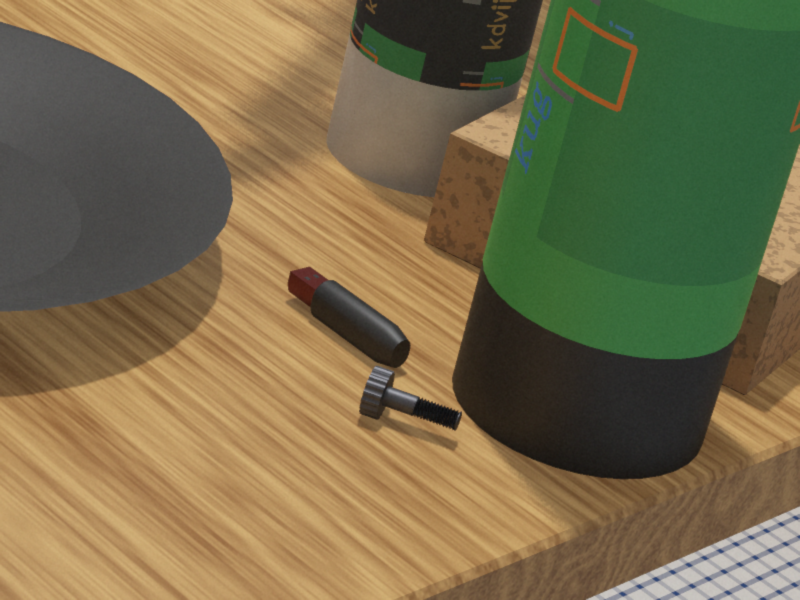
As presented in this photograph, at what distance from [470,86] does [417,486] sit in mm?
186

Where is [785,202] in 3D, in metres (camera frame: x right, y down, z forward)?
(0.122, -0.031, 0.803)

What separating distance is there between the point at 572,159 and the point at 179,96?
0.234m

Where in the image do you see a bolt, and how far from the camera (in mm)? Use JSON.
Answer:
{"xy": [402, 401], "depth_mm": 707}

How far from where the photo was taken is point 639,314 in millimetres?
686

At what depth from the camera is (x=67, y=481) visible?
0.652m

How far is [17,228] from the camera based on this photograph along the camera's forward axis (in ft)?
2.479

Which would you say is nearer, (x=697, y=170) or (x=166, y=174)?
(x=697, y=170)

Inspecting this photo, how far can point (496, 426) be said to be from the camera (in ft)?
2.346

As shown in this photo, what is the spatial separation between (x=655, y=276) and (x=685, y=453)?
0.067 meters

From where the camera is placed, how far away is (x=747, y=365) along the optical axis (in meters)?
0.766

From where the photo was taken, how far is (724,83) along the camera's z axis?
25.73 inches

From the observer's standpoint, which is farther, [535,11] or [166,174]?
[535,11]

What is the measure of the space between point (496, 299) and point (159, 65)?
0.229 meters

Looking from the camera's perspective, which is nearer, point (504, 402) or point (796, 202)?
point (504, 402)

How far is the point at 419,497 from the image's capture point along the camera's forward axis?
682mm

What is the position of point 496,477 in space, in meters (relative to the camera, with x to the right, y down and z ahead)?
(0.027, 0.049, 0.699)

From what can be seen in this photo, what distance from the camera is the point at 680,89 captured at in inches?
25.76
